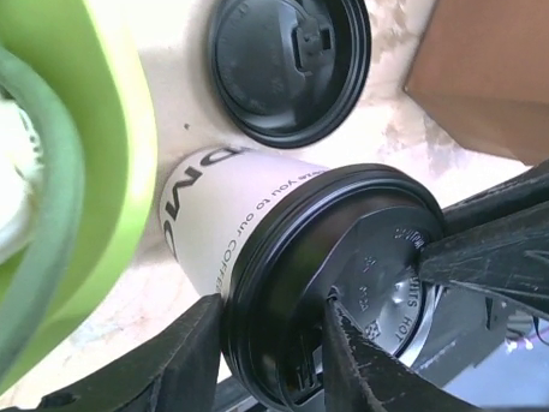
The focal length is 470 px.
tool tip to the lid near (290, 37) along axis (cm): 14.7
